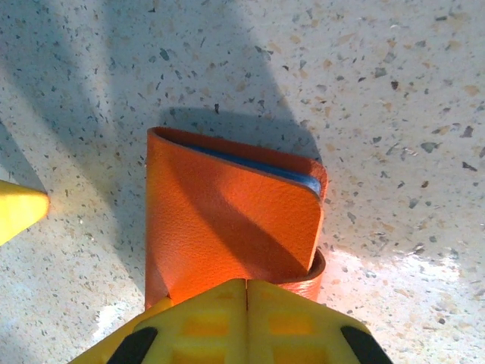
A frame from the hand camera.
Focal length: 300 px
- How far is the wallet near (228, 220) from the fingertips, broken down into sideways, up-down and forward-back?
- Head 0.7 cm to the left, 1.5 cm up and 2.0 cm forward.
